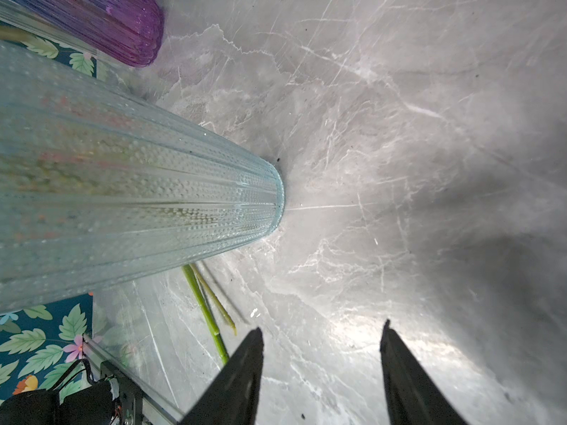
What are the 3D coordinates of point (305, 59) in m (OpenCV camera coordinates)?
(0.019, -0.114, 0.185)

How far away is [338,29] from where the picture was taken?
0.164 meters

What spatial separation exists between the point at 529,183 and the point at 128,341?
57.5 cm

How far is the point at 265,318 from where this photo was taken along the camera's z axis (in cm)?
21.3

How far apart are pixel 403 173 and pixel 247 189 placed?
100 millimetres

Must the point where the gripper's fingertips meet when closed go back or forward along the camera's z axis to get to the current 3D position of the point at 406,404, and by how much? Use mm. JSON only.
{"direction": "back", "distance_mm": 31}

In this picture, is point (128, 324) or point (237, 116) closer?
point (237, 116)

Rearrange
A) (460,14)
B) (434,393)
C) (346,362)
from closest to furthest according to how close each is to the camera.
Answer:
(434,393), (460,14), (346,362)

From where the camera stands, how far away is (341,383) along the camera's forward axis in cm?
15.9

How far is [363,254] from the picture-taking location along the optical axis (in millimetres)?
148

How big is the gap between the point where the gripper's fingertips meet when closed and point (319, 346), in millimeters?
89

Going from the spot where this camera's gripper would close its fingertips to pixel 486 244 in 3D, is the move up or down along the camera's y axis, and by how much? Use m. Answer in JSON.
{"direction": "up", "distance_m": 0.033}

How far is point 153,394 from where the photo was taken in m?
0.379

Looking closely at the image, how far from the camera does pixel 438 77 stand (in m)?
0.117

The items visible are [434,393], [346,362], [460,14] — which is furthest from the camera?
[346,362]

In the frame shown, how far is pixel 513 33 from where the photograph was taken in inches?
3.70

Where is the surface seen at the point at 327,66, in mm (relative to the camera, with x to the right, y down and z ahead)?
(33, -101, 170)

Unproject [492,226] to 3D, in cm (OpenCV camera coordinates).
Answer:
(9.9, 0.7, 10.0)

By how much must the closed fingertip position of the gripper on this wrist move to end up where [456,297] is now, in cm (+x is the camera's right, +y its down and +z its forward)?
(7.4, -0.7, 1.6)

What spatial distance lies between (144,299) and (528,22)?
0.507 metres

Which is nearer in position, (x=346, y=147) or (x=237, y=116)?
(x=346, y=147)

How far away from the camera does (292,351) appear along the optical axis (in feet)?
0.625

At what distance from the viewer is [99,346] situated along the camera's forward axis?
0.606 metres

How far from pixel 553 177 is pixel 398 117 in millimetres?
77

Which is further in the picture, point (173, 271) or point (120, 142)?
point (173, 271)

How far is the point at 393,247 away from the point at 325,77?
124 mm

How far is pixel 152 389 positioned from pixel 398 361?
0.428 metres
